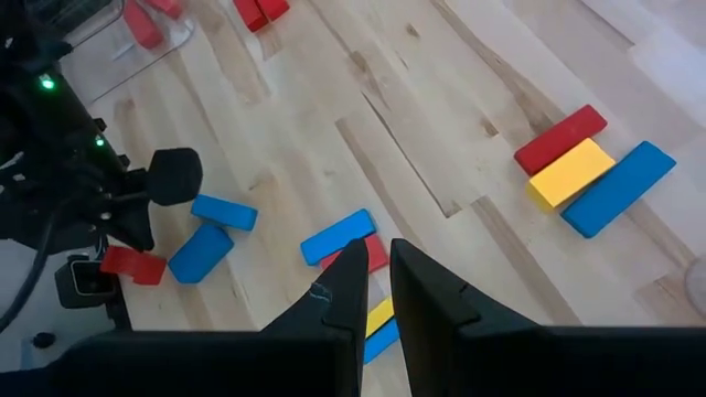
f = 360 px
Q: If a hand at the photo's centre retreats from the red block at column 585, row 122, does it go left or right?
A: left
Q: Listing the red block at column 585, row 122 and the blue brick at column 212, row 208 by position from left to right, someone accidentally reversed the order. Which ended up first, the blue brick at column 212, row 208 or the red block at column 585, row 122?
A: the red block
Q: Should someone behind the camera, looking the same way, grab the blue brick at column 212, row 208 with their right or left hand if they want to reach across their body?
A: right
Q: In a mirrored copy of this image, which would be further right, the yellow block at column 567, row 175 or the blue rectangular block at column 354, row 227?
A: the blue rectangular block
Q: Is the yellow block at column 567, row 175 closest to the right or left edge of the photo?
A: right
